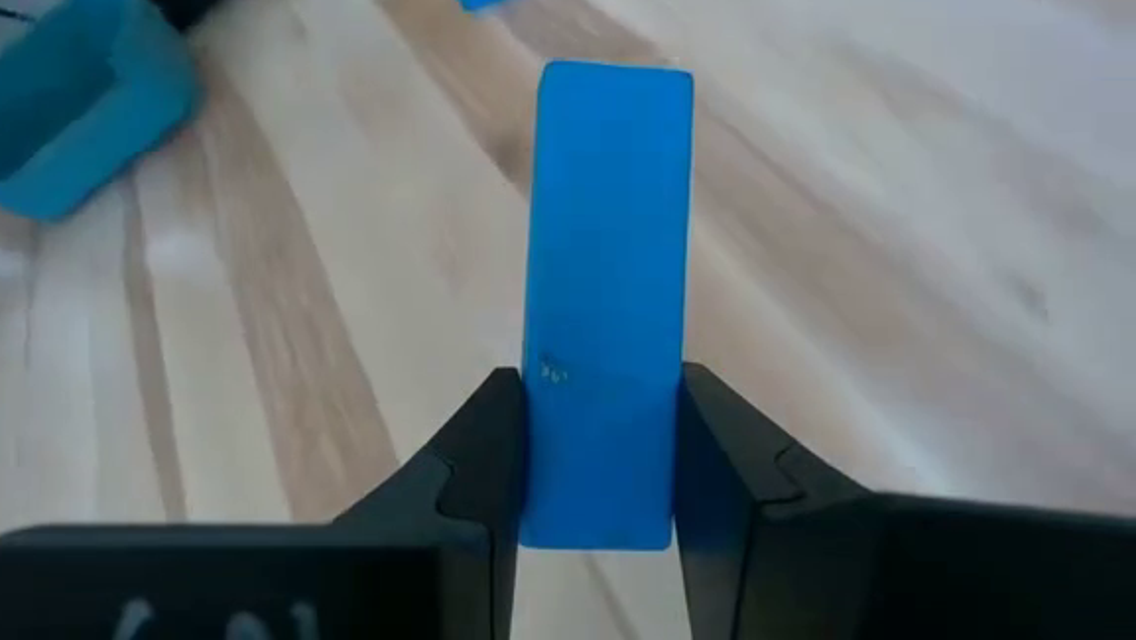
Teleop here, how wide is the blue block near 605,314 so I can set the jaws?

around 25 millimeters

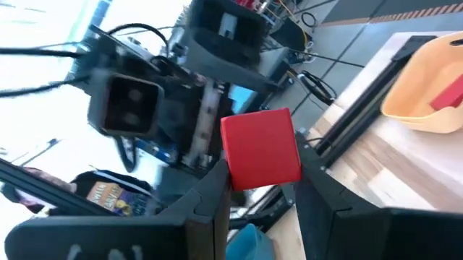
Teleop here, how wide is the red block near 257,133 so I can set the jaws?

around 28 millimeters

